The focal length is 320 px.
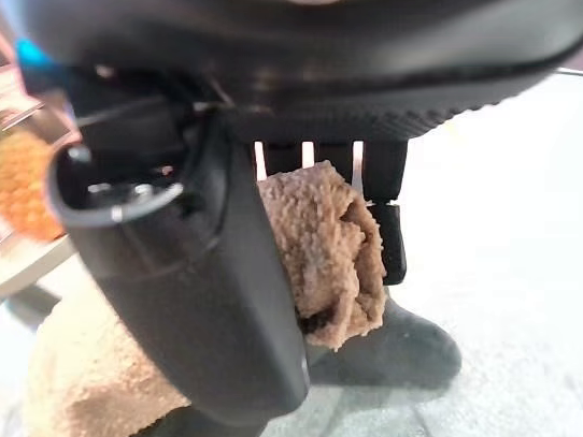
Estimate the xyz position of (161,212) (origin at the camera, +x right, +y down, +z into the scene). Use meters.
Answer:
(-0.021, -0.001, 0.053)

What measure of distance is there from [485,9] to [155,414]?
6.27 inches

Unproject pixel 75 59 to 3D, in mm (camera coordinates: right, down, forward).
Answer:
(-31, -23, 49)

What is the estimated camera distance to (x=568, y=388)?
0.360 metres

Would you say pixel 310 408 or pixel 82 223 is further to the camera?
pixel 310 408

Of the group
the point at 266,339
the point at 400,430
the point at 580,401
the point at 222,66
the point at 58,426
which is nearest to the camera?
the point at 222,66

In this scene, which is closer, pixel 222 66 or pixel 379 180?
pixel 222 66

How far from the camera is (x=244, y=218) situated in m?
0.066

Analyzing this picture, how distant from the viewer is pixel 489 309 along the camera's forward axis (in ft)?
1.533

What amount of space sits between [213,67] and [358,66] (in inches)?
0.83

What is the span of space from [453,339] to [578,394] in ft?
0.474

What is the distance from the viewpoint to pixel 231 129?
0.065 metres

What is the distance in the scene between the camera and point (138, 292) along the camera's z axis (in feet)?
0.199

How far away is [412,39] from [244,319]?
0.057m

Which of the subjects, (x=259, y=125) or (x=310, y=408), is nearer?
(x=259, y=125)

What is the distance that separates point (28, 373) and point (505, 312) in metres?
0.528

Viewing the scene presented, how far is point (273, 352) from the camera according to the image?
74mm

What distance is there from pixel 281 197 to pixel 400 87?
0.050m

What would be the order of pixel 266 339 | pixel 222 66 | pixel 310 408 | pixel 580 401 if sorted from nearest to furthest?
1. pixel 222 66
2. pixel 266 339
3. pixel 580 401
4. pixel 310 408

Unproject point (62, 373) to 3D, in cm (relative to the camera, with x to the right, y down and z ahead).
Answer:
(-8.9, 6.1, 12.8)

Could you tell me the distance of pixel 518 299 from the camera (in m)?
0.460

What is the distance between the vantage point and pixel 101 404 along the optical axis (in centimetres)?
12.2

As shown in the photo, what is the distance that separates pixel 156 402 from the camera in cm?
12.2
